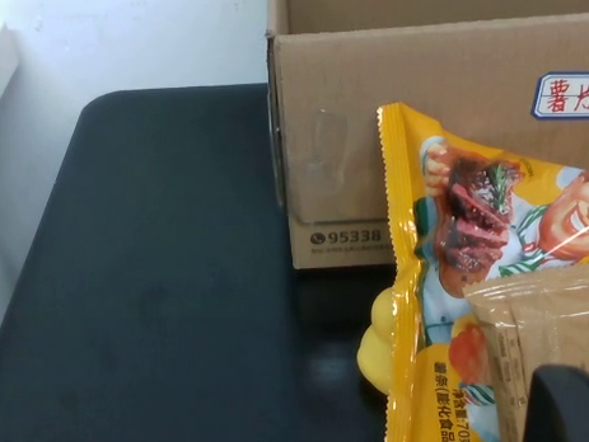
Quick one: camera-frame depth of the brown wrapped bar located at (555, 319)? 278 mm
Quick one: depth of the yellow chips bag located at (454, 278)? 321 mm
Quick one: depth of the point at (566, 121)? 378 mm
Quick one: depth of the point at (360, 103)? 368 mm
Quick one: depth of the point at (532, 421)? 111 mm
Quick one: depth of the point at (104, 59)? 601 mm
